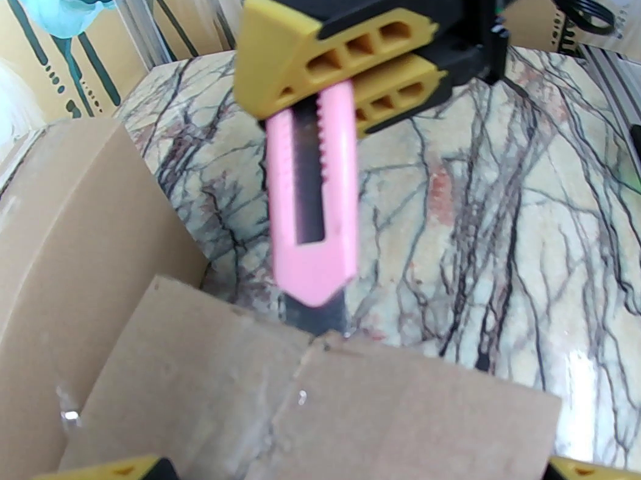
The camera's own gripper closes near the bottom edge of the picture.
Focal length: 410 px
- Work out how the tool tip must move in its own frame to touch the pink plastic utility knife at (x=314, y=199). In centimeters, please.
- left by 0.4cm / up by 5.2cm / forward by 5.3cm
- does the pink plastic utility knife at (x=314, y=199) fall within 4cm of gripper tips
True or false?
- false
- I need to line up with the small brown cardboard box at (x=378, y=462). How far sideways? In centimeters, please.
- right by 1.0cm
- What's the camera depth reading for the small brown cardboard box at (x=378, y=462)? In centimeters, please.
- about 8.4cm
